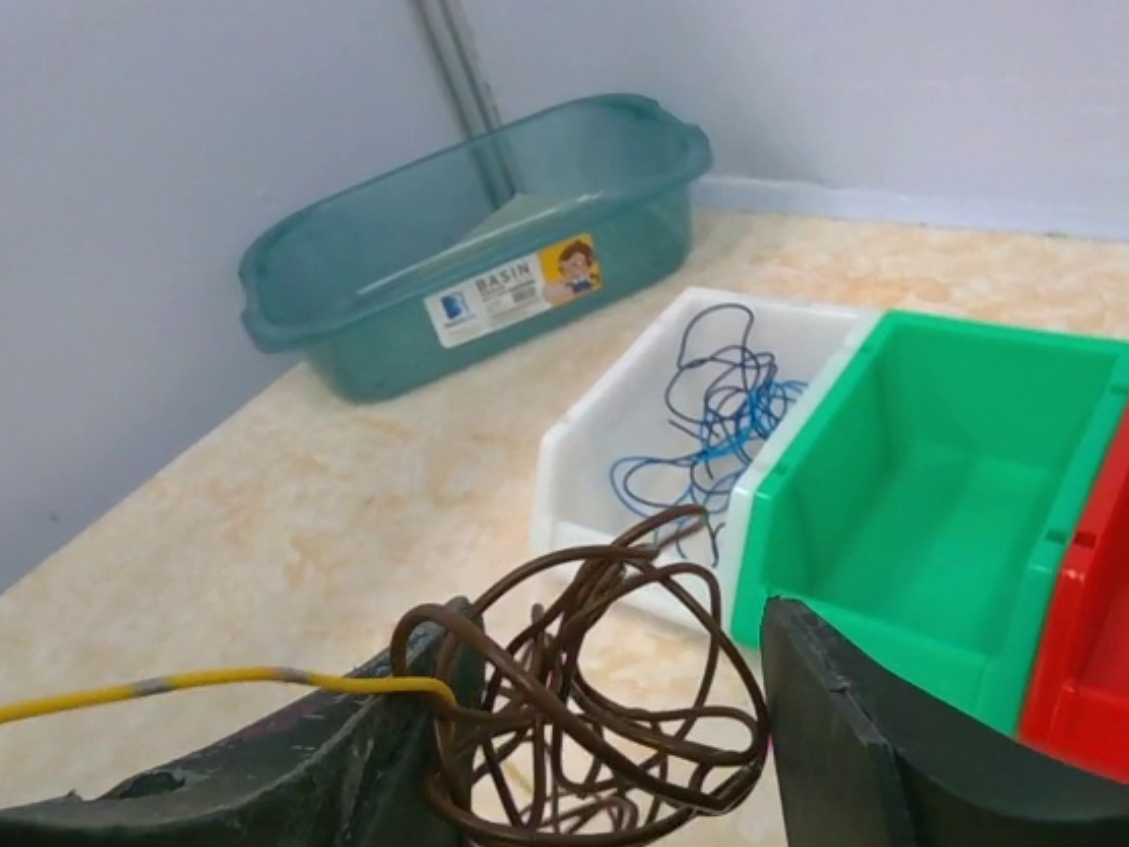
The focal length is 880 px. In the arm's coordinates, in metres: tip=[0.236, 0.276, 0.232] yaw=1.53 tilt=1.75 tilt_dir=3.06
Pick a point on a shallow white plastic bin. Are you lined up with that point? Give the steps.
Shallow white plastic bin: pixel (610, 427)
Going straight down, the gripper lands: below the picture
Gap right in the picture ≈ -0.053 m
Gap up in the picture ≈ 0.277 m
Picture right, in the arm's axes = (cos(yaw), sin(yaw)) = (cos(1.53), sin(1.53)) = (0.041, 0.999)
Picture up, in the arm's axes = (-sin(yaw), cos(yaw)) = (-0.999, 0.041)
Move = gap right · picture right + gap up · picture up = -0.053 · (0.041, 0.999) + 0.277 · (-0.999, 0.041) = (-0.279, -0.042) m
Target = tip + move = (0.236, 0.276) + (-0.279, -0.042) = (-0.043, 0.234) m
Distance to move = √((-0.279)² + (-0.042)²) = 0.282 m
Lined up (within 0.02 m)? 0.282 ≥ 0.02, so no
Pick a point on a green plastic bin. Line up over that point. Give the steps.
Green plastic bin: pixel (920, 496)
Going straight down, the gripper lands: below the picture
Gap right in the picture ≈ 0.096 m
Gap up in the picture ≈ 0.243 m
Picture right, in the arm's axes = (cos(yaw), sin(yaw)) = (cos(1.53), sin(1.53)) = (0.041, 0.999)
Picture up, in the arm's axes = (-sin(yaw), cos(yaw)) = (-0.999, 0.041)
Move = gap right · picture right + gap up · picture up = 0.096 · (0.041, 0.999) + 0.243 · (-0.999, 0.041) = (-0.239, 0.106) m
Target = tip + move = (0.236, 0.276) + (-0.239, 0.106) = (-0.003, 0.382) m
Distance to move = √((-0.239)² + 0.106²) = 0.261 m
Lined up before moving (within 0.02 m)? 0.261 ≥ 0.02, so no
